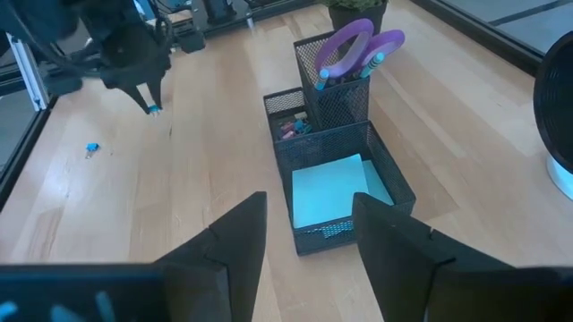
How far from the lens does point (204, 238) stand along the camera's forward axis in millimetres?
69

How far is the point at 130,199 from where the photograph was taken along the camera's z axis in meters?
0.35

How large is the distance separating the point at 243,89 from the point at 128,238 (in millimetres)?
267

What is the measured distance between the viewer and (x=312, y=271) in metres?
0.25

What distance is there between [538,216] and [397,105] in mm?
189

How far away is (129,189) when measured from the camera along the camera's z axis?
362 mm

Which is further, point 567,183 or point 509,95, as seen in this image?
point 509,95

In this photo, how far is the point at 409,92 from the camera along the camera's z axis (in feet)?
1.27

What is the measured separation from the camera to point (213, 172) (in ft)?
1.17

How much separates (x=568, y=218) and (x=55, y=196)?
1.829 ft

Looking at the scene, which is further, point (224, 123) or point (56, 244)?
point (224, 123)

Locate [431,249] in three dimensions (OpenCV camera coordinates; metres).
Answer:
(0.032, 0.020, 0.064)

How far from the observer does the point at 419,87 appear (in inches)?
15.32

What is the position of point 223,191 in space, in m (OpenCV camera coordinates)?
(-0.071, 0.035, 0.333)

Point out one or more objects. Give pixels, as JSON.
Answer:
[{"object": "clip", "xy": [154, 110]}]

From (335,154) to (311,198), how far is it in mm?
58

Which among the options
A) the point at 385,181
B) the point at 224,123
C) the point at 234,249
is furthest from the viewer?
the point at 224,123

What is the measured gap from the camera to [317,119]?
0.31m
